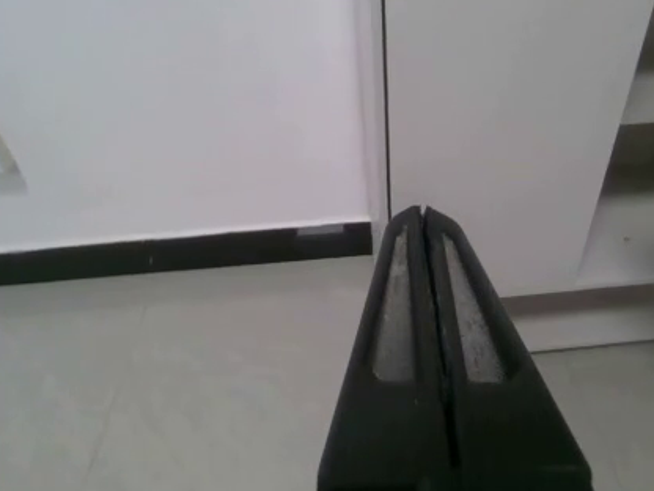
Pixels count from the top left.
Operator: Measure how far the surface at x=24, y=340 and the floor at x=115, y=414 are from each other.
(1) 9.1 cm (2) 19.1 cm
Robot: 2
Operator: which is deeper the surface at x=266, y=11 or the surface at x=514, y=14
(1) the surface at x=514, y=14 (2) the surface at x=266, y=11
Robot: 2
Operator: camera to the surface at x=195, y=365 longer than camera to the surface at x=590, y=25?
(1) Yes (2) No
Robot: 1
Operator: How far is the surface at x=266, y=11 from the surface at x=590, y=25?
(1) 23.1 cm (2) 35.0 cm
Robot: 2
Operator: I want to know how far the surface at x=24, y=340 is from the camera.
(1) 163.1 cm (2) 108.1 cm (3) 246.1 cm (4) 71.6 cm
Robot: 4
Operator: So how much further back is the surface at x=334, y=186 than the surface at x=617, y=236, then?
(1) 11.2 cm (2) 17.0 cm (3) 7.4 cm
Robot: 1
